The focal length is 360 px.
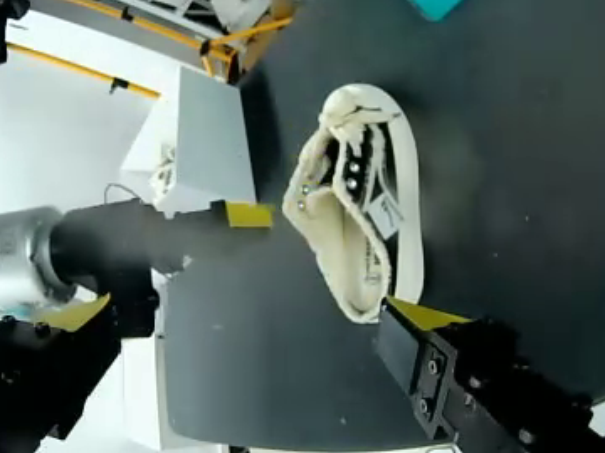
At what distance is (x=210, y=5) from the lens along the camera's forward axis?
7.608ft

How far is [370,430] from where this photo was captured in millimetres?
324

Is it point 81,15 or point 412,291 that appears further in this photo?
point 81,15

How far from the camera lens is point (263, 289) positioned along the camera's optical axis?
0.509 meters

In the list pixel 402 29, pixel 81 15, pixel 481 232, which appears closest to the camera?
pixel 481 232

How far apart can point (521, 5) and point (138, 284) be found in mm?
446

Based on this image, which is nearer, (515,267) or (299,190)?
(515,267)

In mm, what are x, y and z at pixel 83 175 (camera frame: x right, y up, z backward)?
(-1099, 236, -1532)

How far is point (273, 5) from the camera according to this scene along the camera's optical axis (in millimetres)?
1971

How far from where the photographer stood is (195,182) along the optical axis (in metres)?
0.497

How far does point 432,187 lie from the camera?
333 millimetres

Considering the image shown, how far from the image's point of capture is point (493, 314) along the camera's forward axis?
0.867 ft

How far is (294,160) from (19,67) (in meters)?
1.938

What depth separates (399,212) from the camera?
12.60 inches

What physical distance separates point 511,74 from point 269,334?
0.429 meters

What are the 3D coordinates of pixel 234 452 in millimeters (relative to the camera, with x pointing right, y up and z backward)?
(-308, -1225, -1598)

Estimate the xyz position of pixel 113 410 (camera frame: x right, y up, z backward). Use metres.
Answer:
(-0.810, -0.877, -1.295)

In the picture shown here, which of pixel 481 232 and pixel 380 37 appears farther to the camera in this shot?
pixel 380 37

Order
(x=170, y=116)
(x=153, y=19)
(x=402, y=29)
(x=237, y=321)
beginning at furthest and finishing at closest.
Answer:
(x=153, y=19), (x=170, y=116), (x=237, y=321), (x=402, y=29)

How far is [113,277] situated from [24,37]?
2324 mm

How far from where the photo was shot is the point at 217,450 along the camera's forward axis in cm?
156.9

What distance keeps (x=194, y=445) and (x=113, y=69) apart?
2179mm

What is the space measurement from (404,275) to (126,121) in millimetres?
1909
